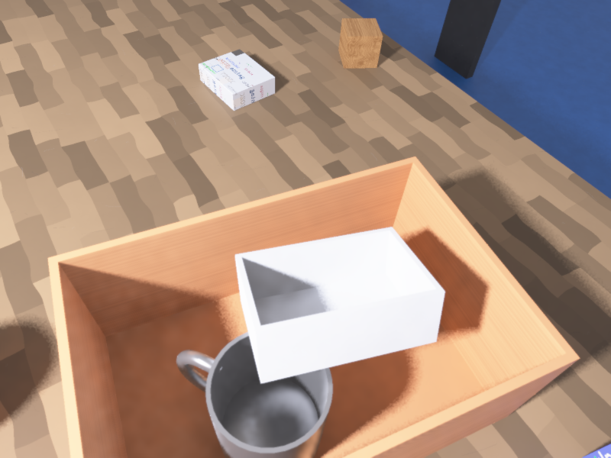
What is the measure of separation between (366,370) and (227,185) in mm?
262

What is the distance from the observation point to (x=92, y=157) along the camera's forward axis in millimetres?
558

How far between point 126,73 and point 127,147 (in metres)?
0.159

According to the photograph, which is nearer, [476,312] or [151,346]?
[476,312]

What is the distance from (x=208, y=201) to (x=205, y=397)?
0.724 feet

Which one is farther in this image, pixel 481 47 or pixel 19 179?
pixel 481 47

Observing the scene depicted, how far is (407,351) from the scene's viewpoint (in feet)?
1.382

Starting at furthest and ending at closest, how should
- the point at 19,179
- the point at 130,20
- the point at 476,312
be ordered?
the point at 130,20
the point at 19,179
the point at 476,312

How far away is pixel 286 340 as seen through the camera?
277mm

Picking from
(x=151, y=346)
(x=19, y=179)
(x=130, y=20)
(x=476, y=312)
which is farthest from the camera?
(x=130, y=20)

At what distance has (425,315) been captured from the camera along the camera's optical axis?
299 millimetres

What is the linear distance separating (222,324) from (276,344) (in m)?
0.164

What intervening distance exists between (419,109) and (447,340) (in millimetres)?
348

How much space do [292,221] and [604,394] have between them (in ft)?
1.020

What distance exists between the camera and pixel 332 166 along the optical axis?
57.0cm

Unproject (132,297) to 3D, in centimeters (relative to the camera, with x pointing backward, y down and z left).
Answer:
(-38.8, 5.7, 14.3)

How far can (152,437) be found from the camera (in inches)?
14.39

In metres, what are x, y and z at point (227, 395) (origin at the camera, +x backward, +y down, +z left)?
(-0.369, 0.131, 0.061)

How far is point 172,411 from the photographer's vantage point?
37.9 cm

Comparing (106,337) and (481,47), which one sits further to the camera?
(481,47)

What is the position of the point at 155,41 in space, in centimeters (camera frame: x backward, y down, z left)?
(-72.3, -28.9, 23.2)

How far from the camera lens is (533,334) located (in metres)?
0.325

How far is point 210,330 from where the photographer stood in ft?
1.391
